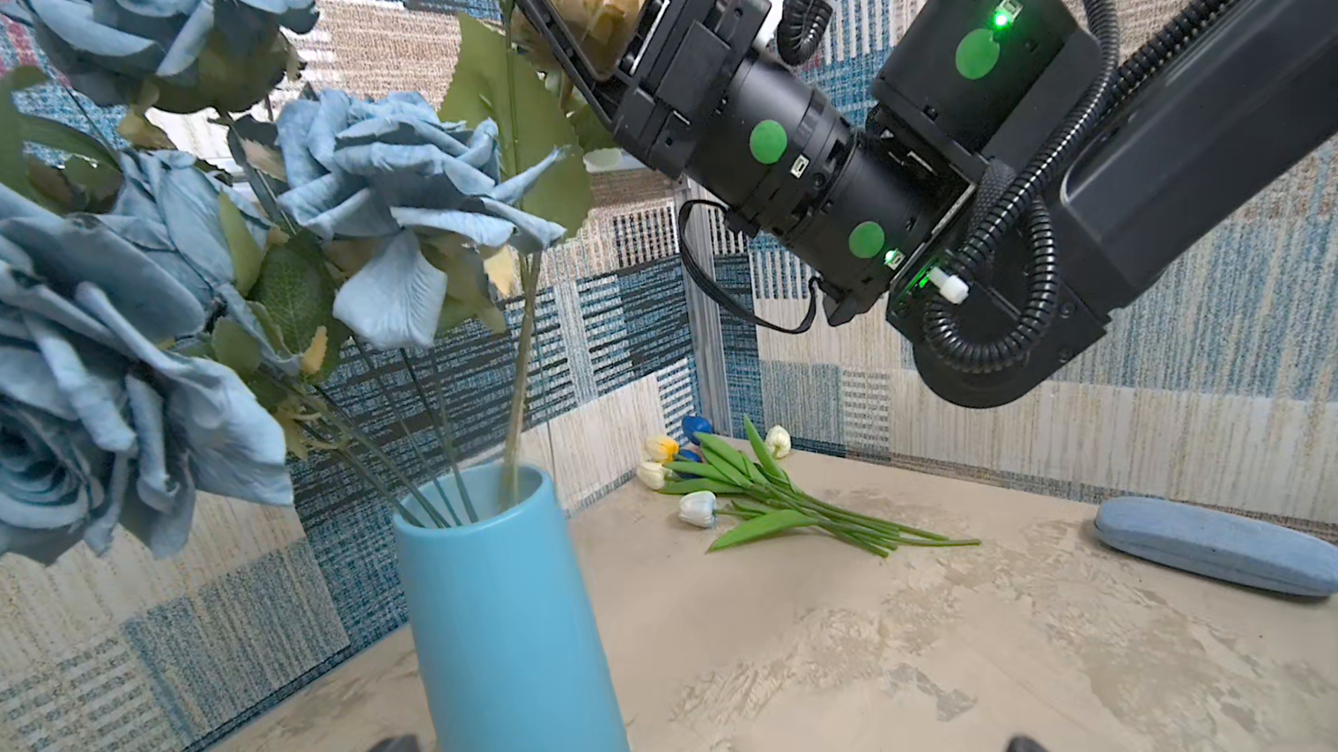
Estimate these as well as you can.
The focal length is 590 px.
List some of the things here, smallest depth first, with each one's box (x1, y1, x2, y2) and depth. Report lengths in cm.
1. blue artificial rose: [277, 90, 565, 349], 17.9 cm
2. blue artificial rose: [97, 151, 298, 374], 18.9 cm
3. white tulip: [678, 490, 716, 528], 64.8 cm

